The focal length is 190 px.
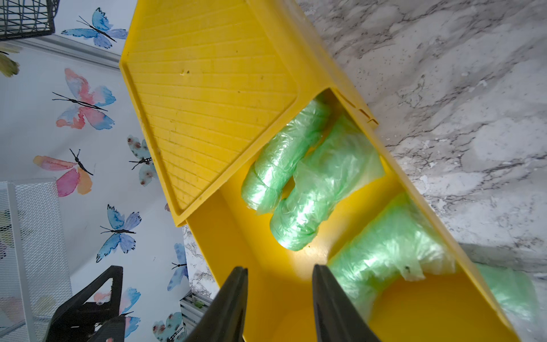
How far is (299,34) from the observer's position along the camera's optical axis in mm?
107

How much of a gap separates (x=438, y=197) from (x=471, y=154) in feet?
0.193

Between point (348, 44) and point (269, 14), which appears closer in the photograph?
point (269, 14)

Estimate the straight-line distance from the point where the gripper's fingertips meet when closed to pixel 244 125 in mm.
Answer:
89

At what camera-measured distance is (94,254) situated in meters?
0.507

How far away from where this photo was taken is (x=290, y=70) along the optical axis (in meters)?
0.106

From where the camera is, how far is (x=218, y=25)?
137mm

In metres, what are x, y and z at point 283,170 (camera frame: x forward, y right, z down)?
(0.161, 0.007, 0.001)

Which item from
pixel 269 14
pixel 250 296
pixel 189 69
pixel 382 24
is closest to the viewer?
pixel 269 14

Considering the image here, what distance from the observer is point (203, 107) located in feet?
0.511

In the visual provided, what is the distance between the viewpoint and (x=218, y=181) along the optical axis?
0.149 meters

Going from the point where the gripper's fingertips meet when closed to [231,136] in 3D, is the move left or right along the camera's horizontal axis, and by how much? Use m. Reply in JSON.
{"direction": "left", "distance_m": 0.032}

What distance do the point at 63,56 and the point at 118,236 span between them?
0.460m

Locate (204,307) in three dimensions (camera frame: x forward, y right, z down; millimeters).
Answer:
(610, -226, 410)

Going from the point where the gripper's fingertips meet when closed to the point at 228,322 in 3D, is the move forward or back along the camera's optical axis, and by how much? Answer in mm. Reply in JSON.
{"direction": "back", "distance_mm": 32}

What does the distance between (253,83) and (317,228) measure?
0.118m

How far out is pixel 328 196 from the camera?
137mm

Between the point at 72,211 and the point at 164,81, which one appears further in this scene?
the point at 72,211

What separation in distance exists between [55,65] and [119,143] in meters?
0.210

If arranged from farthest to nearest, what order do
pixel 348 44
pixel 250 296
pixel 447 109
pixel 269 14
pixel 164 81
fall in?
1. pixel 348 44
2. pixel 447 109
3. pixel 250 296
4. pixel 164 81
5. pixel 269 14

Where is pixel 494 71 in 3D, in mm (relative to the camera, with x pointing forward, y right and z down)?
(212, 245, -103)

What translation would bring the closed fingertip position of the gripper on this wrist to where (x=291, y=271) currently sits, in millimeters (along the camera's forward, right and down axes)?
(112, 18, 52)

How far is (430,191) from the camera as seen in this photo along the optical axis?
9.96 inches

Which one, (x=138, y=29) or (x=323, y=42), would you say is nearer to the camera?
(x=138, y=29)

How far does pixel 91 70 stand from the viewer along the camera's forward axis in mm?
528

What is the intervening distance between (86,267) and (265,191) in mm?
618

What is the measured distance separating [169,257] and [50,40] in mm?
628
